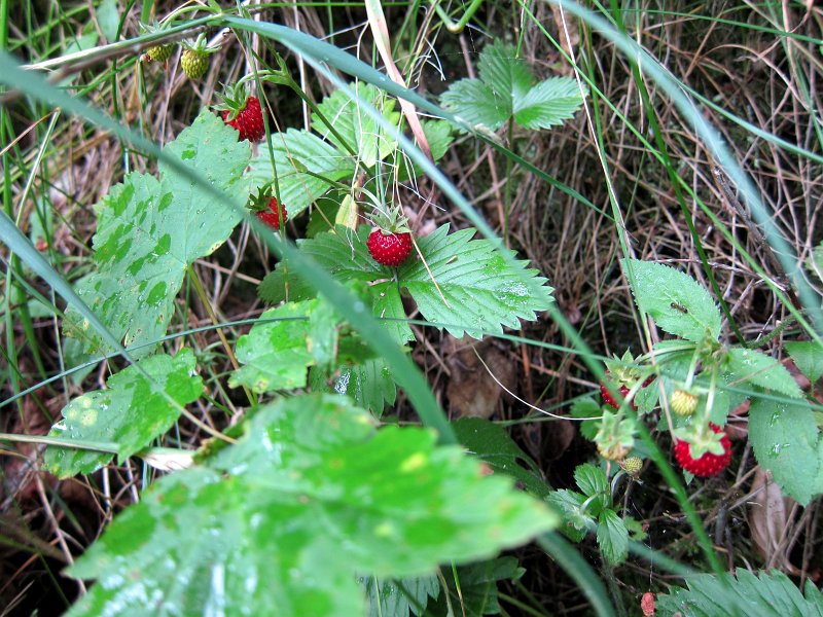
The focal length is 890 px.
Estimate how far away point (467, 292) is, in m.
0.240
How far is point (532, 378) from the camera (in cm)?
29.0
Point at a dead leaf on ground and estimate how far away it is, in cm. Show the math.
Pixel: (771, 521)
Endpoints: (760, 469), (780, 569)
Size in pixels = √((780 − 760)² + (569 − 469)²) = 102 px
Actual size ≈ 2.8 cm
Depth = focal length × actual size ÷ size in pixels = 890 × 2.8 ÷ 102 = 24.4 cm
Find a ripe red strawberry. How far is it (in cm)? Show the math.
Pixel: (706, 459)
Endpoints: (677, 462), (730, 451)
Size in pixels = √((730 − 677)² + (462 − 451)²) = 54 px
Actual size ≈ 1.1 cm
Depth = focal length × actual size ÷ size in pixels = 890 × 1.1 ÷ 54 = 18.1 cm
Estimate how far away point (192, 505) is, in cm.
16.3
